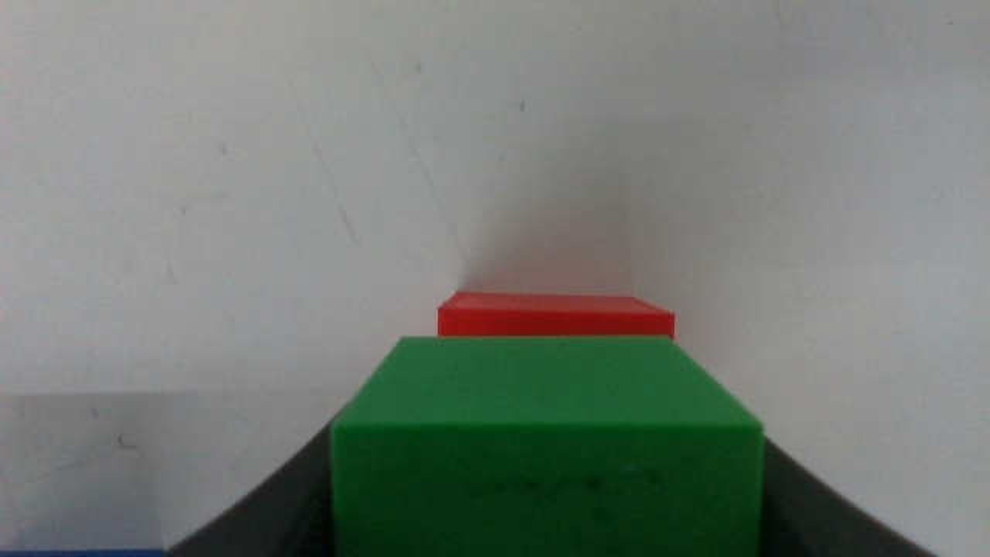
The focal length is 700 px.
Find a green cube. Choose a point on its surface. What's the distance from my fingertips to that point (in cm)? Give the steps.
Where the fingertips would meet: at (534, 463), depth ~ 11.9 cm
Green cube: at (549, 451), depth ~ 9.0 cm
Forward = object depth - fingertip depth = 9.0 - 11.9 = -2.9 cm
Right of the fingertips ~ 0.0 cm
Down from the fingertips ~ -0.9 cm
Distance = sqrt(forward**2 + right**2 + down**2) = sqrt((-2.9)**2 + 0.0**2 + (-0.9)**2) = 3.0 cm
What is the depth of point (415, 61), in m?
0.192
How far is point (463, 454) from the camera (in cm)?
9.0
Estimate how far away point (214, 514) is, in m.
0.202
